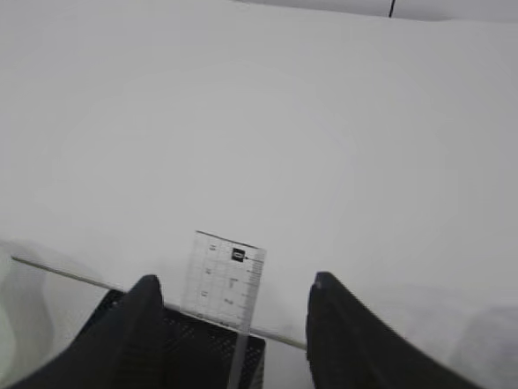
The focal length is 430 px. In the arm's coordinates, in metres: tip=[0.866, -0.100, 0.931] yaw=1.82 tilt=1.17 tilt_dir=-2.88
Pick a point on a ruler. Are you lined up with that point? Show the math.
Ruler: pixel (225, 269)
Spot straight below the gripper: (236, 365)
Error right in the picture: about -0.004 m
Error up in the picture: about 0.027 m
Picture right, in the arm's axes = (cos(yaw), sin(yaw)) = (cos(1.82), sin(1.82)) = (-0.247, 0.969)
Picture up, in the arm's axes = (-sin(yaw), cos(yaw)) = (-0.969, -0.247)
Move = error right * picture right + error up * picture up = -0.004 * (-0.247, 0.969) + 0.027 * (-0.969, -0.247) = (-0.025, -0.011) m
Target = tip + move = (0.866, -0.100) + (-0.025, -0.011) = (0.841, -0.111) m
Distance to move = sqrt((-0.025)^2 + (-0.011)^2) = 0.027 m
Lined up (within 0.02 m)? 0.027 >= 0.02, so no
